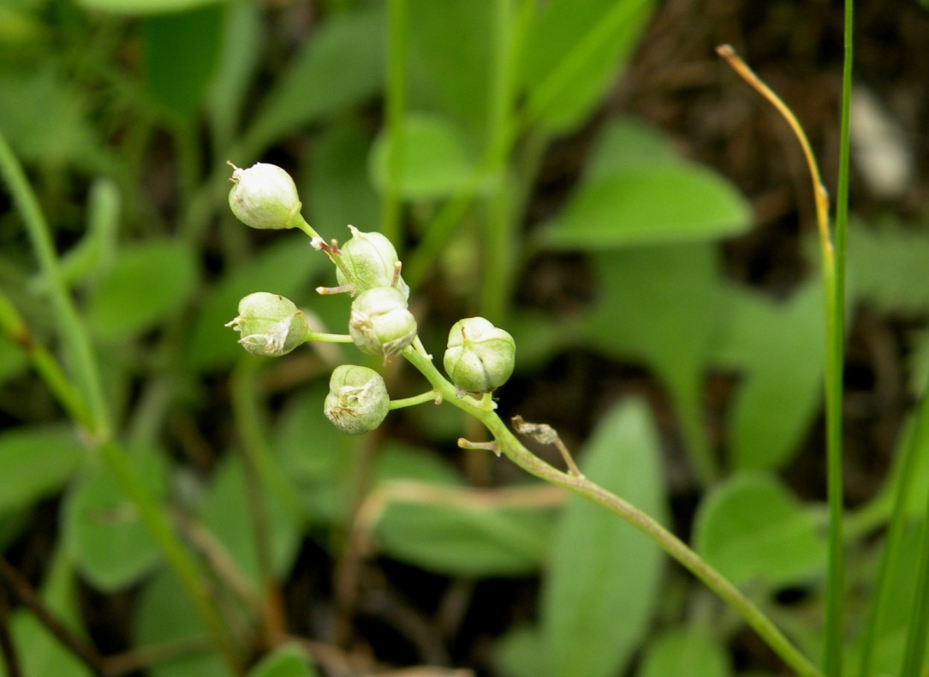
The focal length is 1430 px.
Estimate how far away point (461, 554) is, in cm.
16.5
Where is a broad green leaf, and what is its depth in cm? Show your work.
Location: (663, 323)
Edge pixels: (638, 248), (709, 476)
Span in the image = √((709 − 638)² + (476 − 248)²) = 239 px
Real span ≈ 3.0 cm
Distance from the camera = focal length × real span ÷ span in the image = 1430 × 3.0 ÷ 239 = 17.9 cm
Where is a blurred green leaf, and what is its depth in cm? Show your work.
Location: (646, 209)
Edge pixels: (544, 226), (743, 198)
Span in the image = √((743 − 544)² + (226 − 198)²) = 201 px
Real span ≈ 2.4 cm
Distance from the camera = focal length × real span ÷ span in the image = 1430 × 2.4 ÷ 201 = 17.1 cm
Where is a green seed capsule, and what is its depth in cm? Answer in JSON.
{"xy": [270, 325], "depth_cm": 10.6}
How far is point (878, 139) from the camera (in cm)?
20.0
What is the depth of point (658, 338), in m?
0.178
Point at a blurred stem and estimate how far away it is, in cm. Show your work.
Location: (258, 495)
Edge pixels: (243, 359), (274, 644)
Span in the image = √((274 − 243)² + (644 − 359)²) = 287 px
Real span ≈ 3.3 cm
Distance from the camera = focal length × real span ÷ span in the image = 1430 × 3.3 ÷ 287 = 16.4 cm
